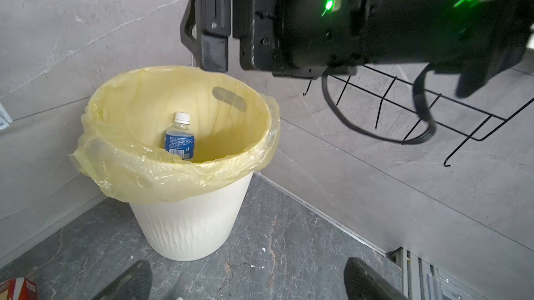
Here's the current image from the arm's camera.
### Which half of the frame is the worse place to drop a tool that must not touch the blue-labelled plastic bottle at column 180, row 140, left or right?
left

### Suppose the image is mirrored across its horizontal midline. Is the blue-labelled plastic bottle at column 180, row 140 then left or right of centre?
left

